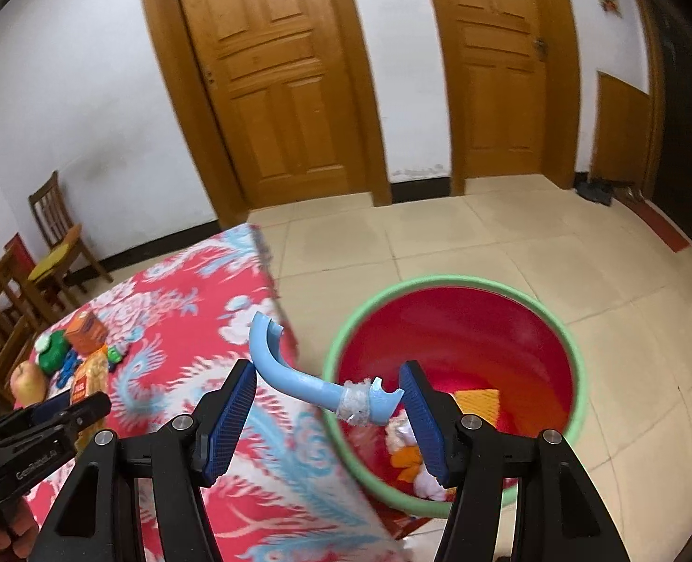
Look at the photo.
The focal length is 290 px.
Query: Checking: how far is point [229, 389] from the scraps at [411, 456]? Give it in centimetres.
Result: 36.5
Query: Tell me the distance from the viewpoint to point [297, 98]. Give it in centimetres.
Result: 134.2
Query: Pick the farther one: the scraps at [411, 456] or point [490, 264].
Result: point [490, 264]
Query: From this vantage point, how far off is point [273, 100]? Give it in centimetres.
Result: 134.4
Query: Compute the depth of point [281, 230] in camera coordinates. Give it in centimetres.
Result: 153.4
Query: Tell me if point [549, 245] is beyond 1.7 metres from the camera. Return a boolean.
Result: False
